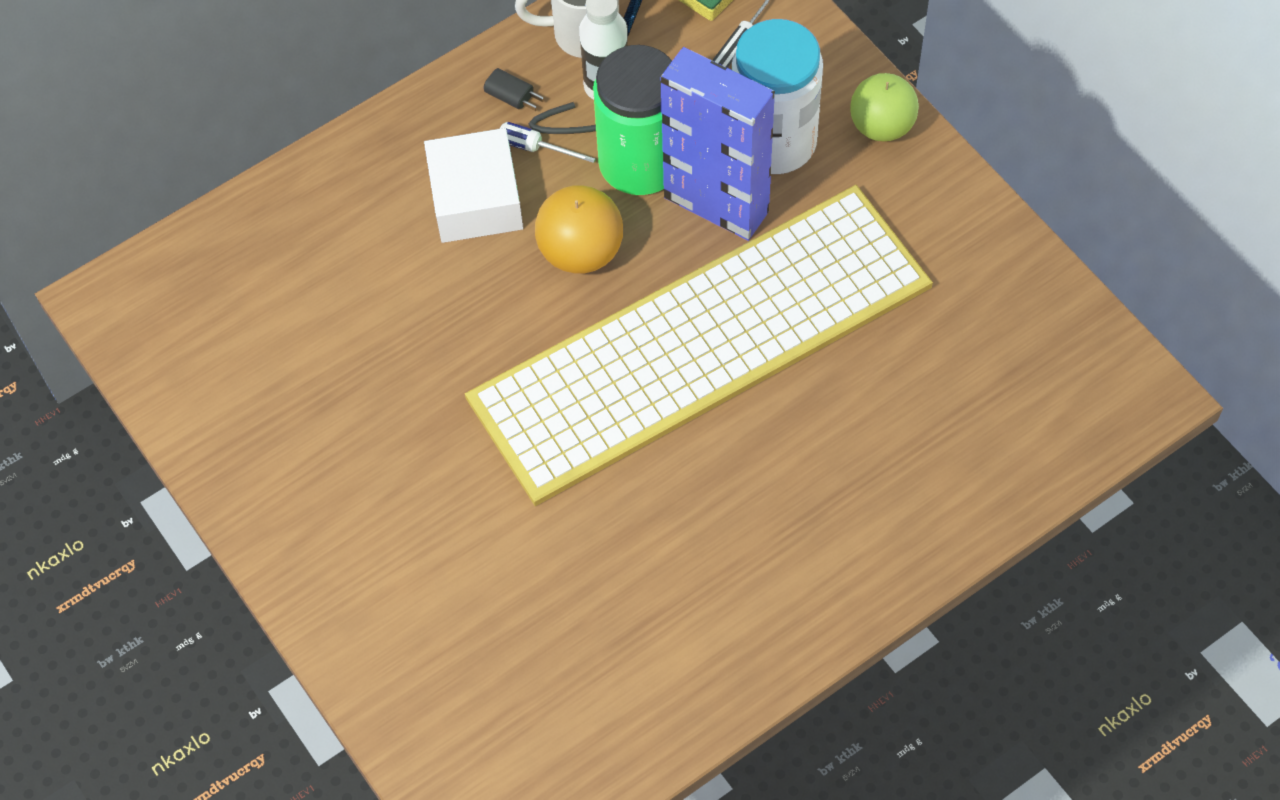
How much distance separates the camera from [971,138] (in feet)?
9.61

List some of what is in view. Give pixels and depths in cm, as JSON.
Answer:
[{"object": "jar", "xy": [631, 118], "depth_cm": 203.4}, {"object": "screwdriver", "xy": [533, 140], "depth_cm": 215.5}]

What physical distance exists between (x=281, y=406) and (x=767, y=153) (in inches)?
20.02

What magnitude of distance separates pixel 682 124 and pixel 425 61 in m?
0.85

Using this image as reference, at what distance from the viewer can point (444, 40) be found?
2771 mm

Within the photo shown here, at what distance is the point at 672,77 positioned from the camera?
1965 mm

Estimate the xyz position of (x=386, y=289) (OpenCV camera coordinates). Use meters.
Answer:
(-0.242, -0.106, 2.104)

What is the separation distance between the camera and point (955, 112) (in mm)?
2925

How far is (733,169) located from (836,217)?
0.14m

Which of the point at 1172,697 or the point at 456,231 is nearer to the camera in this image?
the point at 456,231

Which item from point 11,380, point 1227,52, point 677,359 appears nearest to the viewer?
point 677,359

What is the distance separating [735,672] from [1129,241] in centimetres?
105.0

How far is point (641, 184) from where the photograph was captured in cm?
212.3

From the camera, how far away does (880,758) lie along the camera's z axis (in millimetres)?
2603

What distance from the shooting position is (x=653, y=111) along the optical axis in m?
2.03

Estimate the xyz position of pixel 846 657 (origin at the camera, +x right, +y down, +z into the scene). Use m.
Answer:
(0.180, 0.225, 1.920)

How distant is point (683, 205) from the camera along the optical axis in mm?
2134

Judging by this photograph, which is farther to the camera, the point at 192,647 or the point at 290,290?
the point at 192,647
